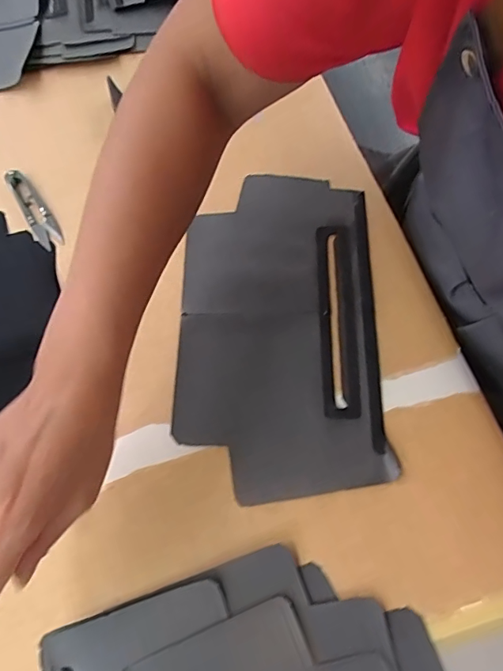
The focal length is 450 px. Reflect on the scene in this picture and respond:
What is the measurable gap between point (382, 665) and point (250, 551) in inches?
4.25

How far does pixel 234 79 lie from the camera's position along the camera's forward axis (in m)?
0.300

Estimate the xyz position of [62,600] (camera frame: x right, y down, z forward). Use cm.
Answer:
(-13.5, 19.0, 32.1)

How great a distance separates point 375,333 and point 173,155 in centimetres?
20.8

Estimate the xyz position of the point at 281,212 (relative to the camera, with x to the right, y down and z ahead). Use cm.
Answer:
(2.8, -11.5, 42.5)

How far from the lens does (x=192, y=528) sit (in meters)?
0.330

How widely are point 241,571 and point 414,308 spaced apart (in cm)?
24.8

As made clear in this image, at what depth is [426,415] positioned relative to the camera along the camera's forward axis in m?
0.348

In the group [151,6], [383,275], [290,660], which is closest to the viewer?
[290,660]

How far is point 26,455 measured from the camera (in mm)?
243

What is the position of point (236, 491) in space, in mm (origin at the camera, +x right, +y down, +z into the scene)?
(-11, 117, 338)

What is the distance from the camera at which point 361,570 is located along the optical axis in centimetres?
31.3

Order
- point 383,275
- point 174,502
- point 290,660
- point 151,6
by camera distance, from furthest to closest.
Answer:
point 151,6 → point 383,275 → point 174,502 → point 290,660

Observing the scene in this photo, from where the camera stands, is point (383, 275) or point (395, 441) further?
point (383, 275)

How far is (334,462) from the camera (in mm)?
341

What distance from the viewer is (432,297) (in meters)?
0.387

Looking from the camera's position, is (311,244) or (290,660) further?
(311,244)

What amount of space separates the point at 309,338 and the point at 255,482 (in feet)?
0.404

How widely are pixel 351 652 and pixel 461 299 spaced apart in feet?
0.916

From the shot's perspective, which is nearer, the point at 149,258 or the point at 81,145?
the point at 149,258

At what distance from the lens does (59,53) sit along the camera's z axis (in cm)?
52.3

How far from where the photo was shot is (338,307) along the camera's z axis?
0.385 meters

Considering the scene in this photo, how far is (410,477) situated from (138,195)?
0.276 meters
